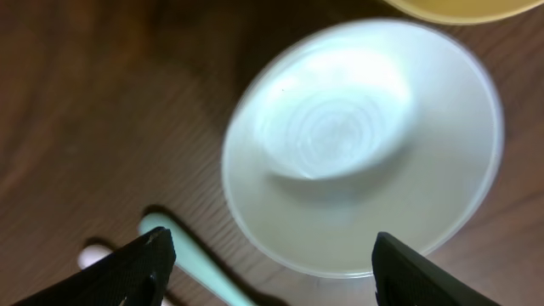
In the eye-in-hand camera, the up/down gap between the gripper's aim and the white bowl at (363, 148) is 5 mm up.
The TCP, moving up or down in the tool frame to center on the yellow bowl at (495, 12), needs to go 76 mm up.
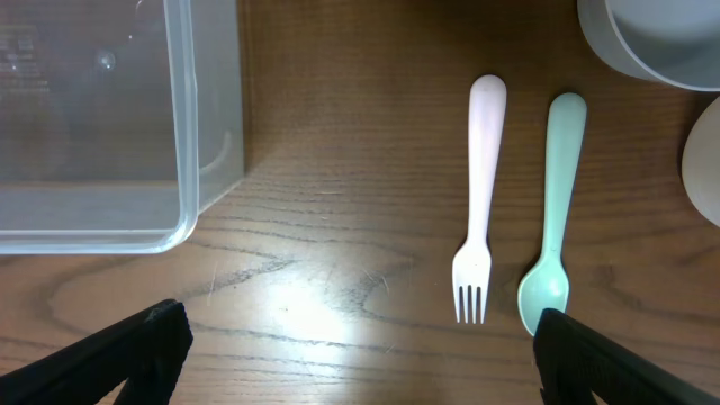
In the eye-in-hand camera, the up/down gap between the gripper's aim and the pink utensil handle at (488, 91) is 40 mm up.
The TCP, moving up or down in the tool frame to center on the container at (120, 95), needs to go 36 mm up.
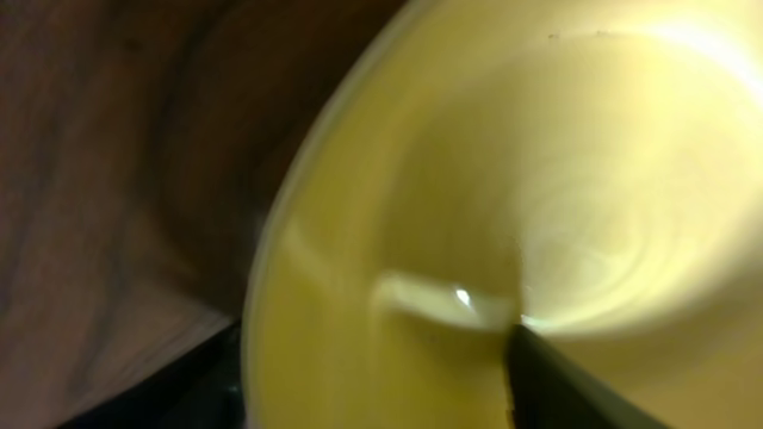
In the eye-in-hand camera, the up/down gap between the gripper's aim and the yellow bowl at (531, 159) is 48 mm up.
